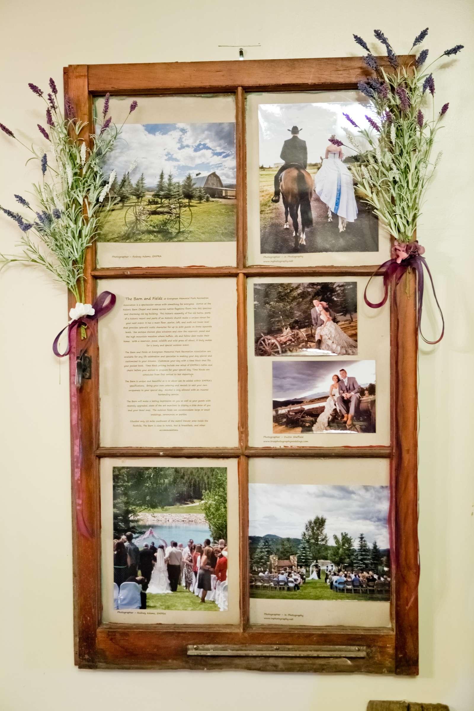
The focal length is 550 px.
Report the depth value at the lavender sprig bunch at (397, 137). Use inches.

Around 36.3 in

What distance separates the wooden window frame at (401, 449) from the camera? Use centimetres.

Around 93.0 cm

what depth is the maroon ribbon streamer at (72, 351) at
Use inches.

Around 38.1 in

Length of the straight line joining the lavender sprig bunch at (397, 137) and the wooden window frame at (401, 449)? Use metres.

Around 0.522 m

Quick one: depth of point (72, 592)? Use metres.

Around 0.986 m

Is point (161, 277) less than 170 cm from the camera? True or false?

True

